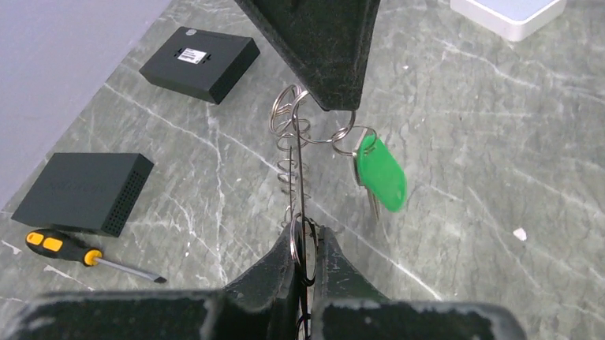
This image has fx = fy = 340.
The sideways correction needed to align the end effector with the black-and-yellow screwdriver is 30.2 cm left.
